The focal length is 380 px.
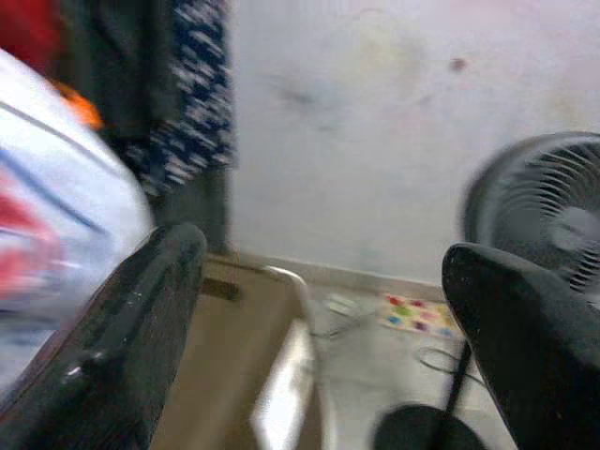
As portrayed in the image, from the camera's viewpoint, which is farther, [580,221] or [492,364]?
[580,221]

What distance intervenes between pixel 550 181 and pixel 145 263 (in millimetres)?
595

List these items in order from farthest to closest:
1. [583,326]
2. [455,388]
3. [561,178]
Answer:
[455,388] → [561,178] → [583,326]

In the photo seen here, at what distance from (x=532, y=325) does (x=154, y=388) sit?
0.069 metres

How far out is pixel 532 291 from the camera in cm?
6.9

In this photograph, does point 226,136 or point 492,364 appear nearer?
point 492,364

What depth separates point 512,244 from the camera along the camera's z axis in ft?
1.818

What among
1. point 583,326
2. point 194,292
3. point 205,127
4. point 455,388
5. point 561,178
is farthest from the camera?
point 205,127

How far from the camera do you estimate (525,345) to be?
6.8 centimetres

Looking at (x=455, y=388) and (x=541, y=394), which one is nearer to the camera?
(x=541, y=394)

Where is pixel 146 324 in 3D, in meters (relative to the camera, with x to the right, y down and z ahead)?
(-0.026, 0.017, 0.064)

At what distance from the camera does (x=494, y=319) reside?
79 mm

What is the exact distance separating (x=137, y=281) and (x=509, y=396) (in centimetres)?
7.3

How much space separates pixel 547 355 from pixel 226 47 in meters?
1.137

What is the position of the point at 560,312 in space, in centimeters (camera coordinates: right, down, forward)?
(4.3, 1.5, 6.4)

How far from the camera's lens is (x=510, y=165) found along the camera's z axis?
1.713 ft

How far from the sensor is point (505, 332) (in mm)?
75

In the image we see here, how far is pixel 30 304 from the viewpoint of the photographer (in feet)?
0.722

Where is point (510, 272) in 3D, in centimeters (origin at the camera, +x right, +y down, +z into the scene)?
(4.2, 1.0, 7.6)

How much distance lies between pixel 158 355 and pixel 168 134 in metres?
0.898

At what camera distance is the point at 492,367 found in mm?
79

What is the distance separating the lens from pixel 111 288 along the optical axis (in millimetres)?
67

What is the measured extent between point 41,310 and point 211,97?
0.904m
